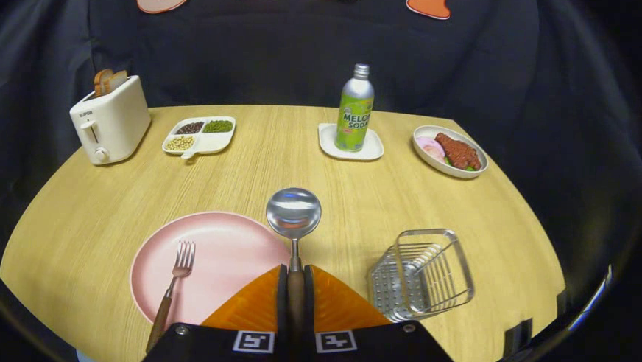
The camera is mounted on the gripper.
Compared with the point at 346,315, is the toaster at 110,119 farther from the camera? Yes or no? Yes.
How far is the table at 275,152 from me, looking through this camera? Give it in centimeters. ~48.0 centimeters.
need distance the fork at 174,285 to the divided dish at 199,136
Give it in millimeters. ~375 millimeters.
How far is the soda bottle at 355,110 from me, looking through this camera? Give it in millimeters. ~422 millimeters.
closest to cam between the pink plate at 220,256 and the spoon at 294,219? The spoon.
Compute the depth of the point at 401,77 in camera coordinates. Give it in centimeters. ~68.6 centimeters.
